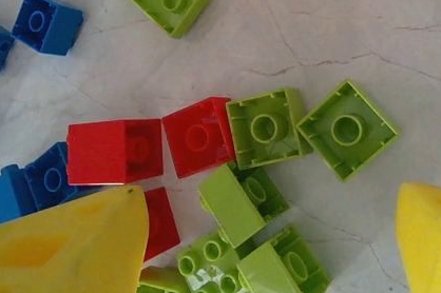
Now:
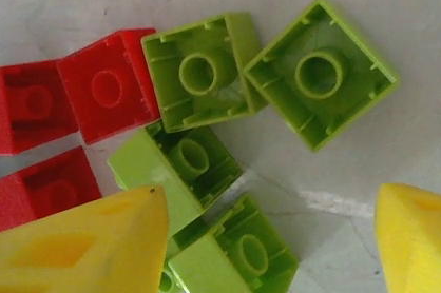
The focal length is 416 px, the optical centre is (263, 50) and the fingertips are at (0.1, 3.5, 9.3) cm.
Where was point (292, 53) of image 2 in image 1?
[329, 115]
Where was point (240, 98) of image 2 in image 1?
[290, 148]
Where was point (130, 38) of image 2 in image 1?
[218, 102]
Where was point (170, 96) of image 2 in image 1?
[242, 144]
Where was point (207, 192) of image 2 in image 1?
[266, 213]
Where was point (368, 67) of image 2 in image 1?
[380, 124]
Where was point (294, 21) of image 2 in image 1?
[331, 93]
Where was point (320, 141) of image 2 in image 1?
[347, 175]
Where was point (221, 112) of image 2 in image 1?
[278, 155]
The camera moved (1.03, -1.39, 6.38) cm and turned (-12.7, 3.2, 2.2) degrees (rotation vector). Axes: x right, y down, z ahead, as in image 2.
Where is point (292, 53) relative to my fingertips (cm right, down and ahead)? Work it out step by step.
Same point in image 1: (329, 115)
Lens distortion: small
With the camera's turn undone = (329, 115) rotated by (12.7, -3.2, -2.2) degrees = (305, 20)
Shift in y = 20 - 53 = -33 px
Pixels from centre = 20 - 50 = -30 px
Depth = (focal length · move down - pixels from centre · move ahead) / shift = (416 · (-1.39) - (-30) · 6.38) / (-33) = (-578.24 - (-191.4)) / (-33) = -386.84 / (-33) = 11.7 cm
Right of the camera = (x - centre x) · depth / focal length = (292 - 263) · 11.7 / 416 = 0.8 cm
Down from the camera = (y - centre y) · depth / focal length = (53 - 50) · 11.7 / 416 = 0.1 cm
From the fingertips = (right, down, depth) - fingertips = (0.8, 0.1, 11.7) - (0.1, 3.5, 9.3) = (0.7, -3.4, 2.4) cm
Would closing now pinch that exact spot? no
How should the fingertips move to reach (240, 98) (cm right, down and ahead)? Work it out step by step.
Same point in image 1: (290, 148)
Lens distortion: small
With the camera's turn undone = (290, 148) rotated by (12.7, -3.2, -2.2) degrees = (268, 53)
Shift in y = 53 - 98 = -45 px
Pixels from centre = 53 - 50 = 3 px
Depth = (focal length · move down - pixels from centre · move ahead) / shift = (416 · (-1.39) - 3 · 6.38) / (-45) = (-578.24 - 19.14) / (-45) = -597.38 / (-45) = 13.3 cm
Right of the camera = (x - centre x) · depth / focal length = (240 - 263) · 13.3 / 416 = -0.7 cm
Down from the camera = (y - centre y) · depth / focal length = (98 - 50) · 13.3 / 416 = 1.5 cm
From the fingertips = (right, down, depth) - fingertips = (-0.7, 1.5, 13.3) - (0.1, 3.5, 9.3) = (-0.8, -2.0, 4.0) cm
Would closing now pinch that exact spot? no
